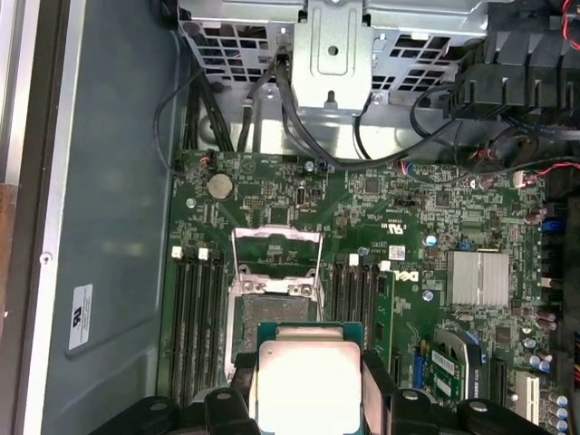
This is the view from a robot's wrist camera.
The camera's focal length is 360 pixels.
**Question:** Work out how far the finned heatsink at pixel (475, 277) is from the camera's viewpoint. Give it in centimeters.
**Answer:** 27.6 centimeters

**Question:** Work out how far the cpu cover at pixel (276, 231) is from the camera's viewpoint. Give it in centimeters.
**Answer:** 24.4 centimeters

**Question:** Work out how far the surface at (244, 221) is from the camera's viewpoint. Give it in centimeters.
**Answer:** 29.2 centimeters

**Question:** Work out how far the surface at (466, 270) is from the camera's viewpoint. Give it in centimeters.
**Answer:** 27.7 centimeters

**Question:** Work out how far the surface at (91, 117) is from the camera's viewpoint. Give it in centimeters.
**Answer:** 16.3 centimeters

